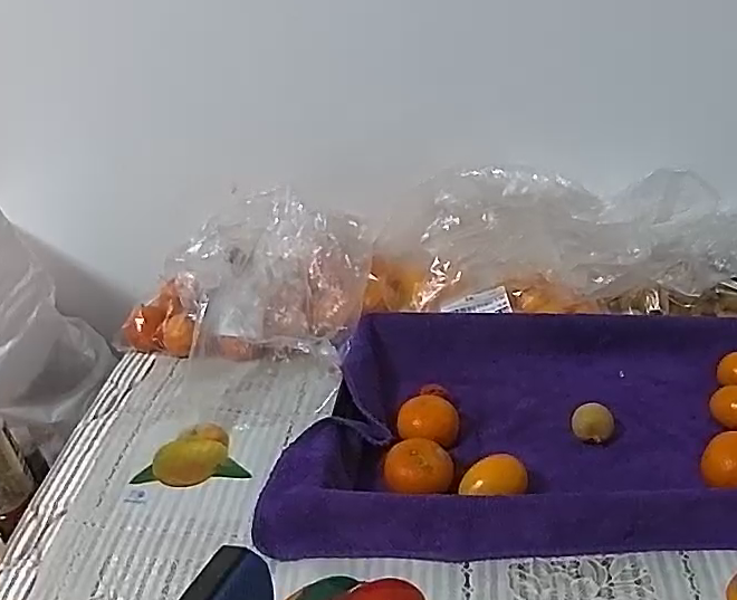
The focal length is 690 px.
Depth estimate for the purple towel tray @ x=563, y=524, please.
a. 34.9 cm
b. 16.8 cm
a.
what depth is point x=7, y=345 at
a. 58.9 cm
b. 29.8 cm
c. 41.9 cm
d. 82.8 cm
a.
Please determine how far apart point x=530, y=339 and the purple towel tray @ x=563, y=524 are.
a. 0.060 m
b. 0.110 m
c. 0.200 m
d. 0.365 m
c.
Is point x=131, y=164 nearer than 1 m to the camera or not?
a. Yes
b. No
a.
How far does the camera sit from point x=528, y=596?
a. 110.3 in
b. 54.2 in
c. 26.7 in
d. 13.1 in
d.
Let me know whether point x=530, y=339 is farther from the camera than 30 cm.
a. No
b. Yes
b.
